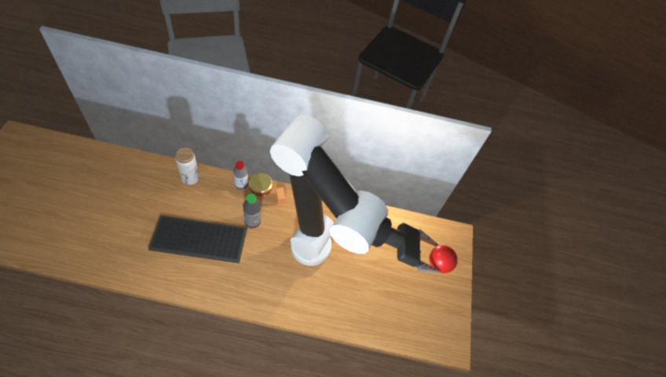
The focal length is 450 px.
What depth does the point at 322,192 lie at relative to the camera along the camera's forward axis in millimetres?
1114

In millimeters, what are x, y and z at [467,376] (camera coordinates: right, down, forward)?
(684, 955, 2301)

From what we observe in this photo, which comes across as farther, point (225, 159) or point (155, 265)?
point (225, 159)

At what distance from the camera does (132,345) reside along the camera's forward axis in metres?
2.188

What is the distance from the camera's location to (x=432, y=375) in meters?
2.284

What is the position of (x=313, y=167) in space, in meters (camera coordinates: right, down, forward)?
(-0.047, -0.051, 1.110)

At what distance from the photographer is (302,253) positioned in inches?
59.32

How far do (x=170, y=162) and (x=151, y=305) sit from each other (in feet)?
3.168

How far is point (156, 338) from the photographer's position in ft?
7.278

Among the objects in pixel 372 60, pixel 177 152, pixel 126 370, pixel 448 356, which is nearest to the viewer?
pixel 448 356

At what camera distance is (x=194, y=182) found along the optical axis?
1.651 metres

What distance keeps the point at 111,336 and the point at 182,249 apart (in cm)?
103.6

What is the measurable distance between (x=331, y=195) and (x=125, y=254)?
80.6 cm

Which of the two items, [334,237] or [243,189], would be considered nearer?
[334,237]

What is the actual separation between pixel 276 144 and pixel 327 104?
0.776m

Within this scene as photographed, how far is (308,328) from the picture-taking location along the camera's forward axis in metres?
1.432

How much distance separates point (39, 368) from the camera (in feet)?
6.844
